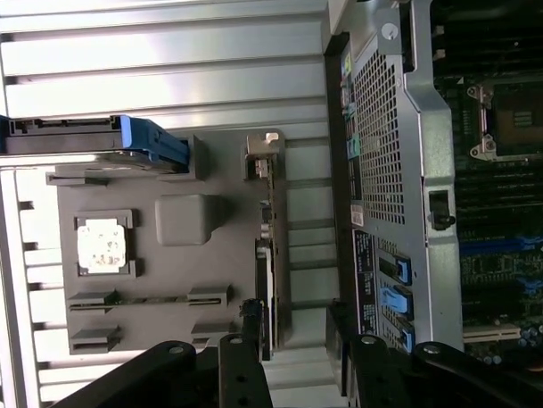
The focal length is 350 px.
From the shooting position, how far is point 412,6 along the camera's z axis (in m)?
0.19

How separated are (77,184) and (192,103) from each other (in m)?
0.13

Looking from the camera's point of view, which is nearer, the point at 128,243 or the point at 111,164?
the point at 111,164

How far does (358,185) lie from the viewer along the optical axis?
0.30 metres

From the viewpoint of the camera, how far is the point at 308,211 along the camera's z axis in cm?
34.5

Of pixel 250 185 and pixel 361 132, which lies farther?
pixel 250 185

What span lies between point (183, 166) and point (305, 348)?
21.4 centimetres

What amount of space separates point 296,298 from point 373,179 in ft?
0.50

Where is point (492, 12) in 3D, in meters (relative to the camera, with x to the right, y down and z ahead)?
(0.197, -0.171, 0.310)

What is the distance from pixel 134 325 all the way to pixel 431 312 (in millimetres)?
278

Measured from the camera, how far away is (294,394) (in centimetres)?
34.9

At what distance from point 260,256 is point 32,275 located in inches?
9.56

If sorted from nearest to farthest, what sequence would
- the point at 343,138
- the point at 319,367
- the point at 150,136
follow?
the point at 150,136 < the point at 343,138 < the point at 319,367

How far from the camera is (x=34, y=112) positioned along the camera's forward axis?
0.34 m

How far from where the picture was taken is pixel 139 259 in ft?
1.11

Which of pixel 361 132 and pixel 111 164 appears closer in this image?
pixel 111 164

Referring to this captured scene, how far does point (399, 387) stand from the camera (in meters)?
0.08

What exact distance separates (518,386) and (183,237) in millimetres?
161

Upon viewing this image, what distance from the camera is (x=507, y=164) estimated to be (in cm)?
32.2

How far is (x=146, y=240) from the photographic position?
13.30 inches

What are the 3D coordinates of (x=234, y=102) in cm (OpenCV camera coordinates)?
(-3.6, -9.8, 34.0)

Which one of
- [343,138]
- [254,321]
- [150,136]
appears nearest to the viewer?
[254,321]

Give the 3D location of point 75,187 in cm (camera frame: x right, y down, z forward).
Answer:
(-18.8, -1.5, 33.6)
